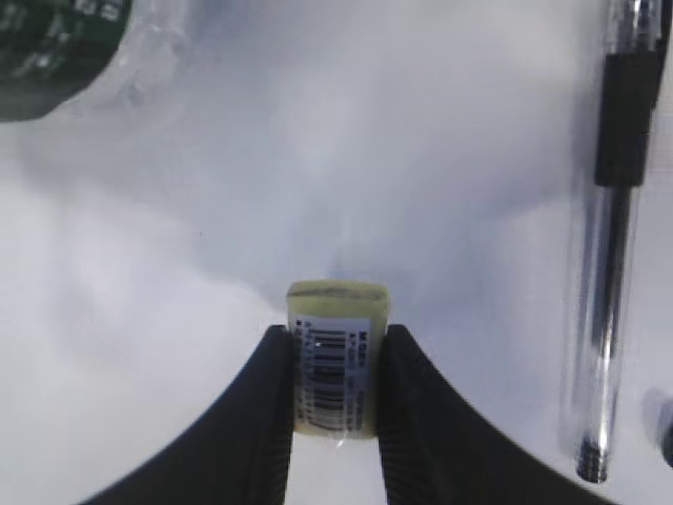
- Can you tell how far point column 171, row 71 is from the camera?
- About 12.9 cm.
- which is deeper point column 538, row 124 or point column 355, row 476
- Point column 355, row 476.
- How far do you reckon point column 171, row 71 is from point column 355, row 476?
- About 12.7 cm.
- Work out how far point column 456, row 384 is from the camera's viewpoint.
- About 14.7 cm.
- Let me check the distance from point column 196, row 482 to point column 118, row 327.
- About 9.8 cm.
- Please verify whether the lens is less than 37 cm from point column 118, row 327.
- Yep.
